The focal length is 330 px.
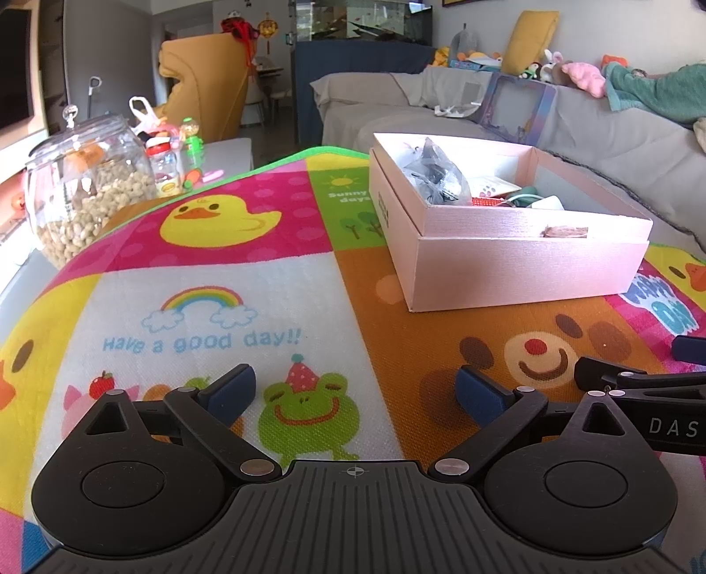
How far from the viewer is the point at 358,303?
0.203 m

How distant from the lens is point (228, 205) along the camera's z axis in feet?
1.066

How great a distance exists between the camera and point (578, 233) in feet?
0.559

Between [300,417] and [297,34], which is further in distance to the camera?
[297,34]

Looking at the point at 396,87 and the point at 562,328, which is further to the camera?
the point at 396,87

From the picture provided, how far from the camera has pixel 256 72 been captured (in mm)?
3015

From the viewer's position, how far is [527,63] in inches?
39.48

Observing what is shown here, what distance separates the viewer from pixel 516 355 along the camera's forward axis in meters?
0.166

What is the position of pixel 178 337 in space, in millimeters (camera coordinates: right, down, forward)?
(-103, 27, 173)

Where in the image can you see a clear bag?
(435, 175)

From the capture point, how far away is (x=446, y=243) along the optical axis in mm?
168

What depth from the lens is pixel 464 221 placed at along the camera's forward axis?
6.36 inches

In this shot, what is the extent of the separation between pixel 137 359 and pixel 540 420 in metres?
0.194

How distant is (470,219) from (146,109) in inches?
48.10

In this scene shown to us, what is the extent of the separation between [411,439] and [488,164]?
0.313 meters

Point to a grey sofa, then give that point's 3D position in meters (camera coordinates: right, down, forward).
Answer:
(573, 123), at (0.748, -0.568, 0.829)

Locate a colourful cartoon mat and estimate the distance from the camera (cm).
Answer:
(220, 274), 22.5 cm

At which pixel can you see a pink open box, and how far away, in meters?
(521, 261), 0.178 meters

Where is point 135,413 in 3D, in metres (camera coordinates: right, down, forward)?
(-0.060, 0.033, 0.071)

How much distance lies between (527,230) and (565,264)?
0.046 m

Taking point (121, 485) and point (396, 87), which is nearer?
point (121, 485)
